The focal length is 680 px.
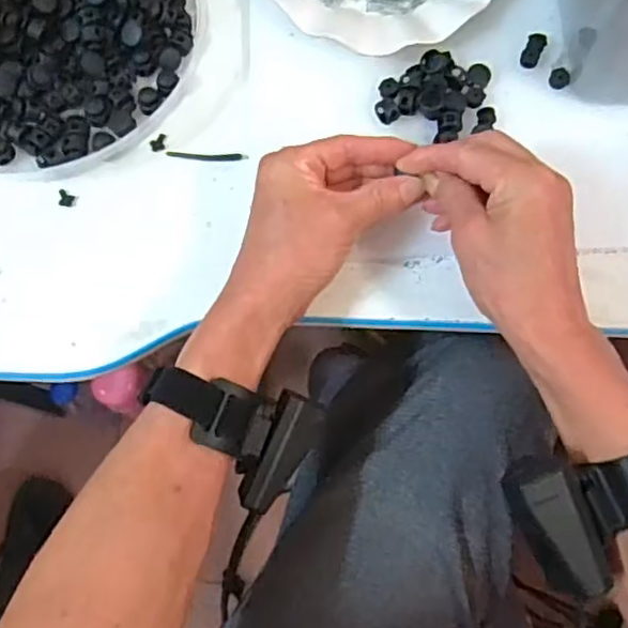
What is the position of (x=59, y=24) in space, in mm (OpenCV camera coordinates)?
(-179, -205, 477)

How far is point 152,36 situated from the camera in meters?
0.478

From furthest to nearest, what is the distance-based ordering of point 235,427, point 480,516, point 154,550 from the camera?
point 480,516 → point 235,427 → point 154,550

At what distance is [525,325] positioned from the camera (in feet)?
1.184

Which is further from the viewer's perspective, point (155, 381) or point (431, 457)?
point (431, 457)

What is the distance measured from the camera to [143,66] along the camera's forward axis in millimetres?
480

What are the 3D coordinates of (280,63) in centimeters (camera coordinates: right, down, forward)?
(-2.4, -18.3, 48.8)

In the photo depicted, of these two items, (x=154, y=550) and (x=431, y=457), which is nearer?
(x=154, y=550)

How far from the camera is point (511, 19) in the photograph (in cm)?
49.0

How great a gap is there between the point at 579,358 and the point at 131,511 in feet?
0.781

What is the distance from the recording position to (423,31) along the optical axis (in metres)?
0.468

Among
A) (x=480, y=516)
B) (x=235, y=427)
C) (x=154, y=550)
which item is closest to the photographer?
(x=154, y=550)

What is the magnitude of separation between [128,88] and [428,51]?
0.693 feet

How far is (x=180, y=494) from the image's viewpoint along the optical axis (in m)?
0.350

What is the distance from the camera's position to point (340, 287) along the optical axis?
1.471 ft

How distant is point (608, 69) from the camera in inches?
17.40

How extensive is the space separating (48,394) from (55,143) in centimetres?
48.0

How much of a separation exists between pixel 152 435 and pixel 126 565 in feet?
0.200

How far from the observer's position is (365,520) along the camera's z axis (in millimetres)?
445

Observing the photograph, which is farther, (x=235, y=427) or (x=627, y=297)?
(x=627, y=297)

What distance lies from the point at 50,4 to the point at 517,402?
42.6cm

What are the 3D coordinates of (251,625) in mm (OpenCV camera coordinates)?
(-39, 197, 451)

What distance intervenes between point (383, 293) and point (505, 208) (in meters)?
0.116
